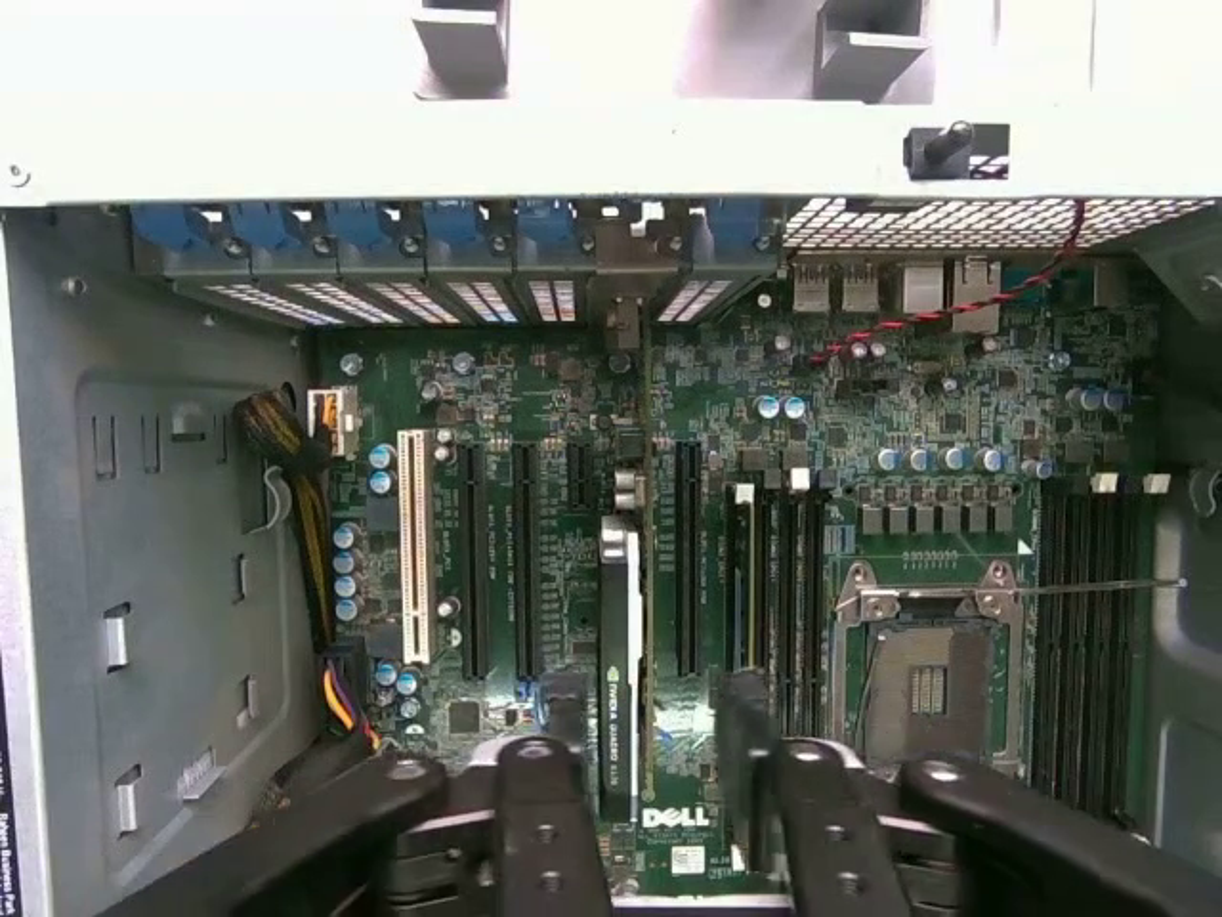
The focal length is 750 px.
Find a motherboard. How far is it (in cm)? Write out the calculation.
Location: (884, 530)
Edge pixels: (339, 632), (1122, 539)
Size in pixels = √((1122 − 339)² + (632 − 539)²) = 789 px
Actual size ≈ 30.7 cm
Depth = focal length × actual size / size in pixels = 750 × 30.7 / 789 = 29.2 cm
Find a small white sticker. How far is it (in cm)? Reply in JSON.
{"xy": [684, 858], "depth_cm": 29.8}
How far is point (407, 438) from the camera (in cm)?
26.9
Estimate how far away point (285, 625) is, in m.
0.259
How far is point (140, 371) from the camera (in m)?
0.177
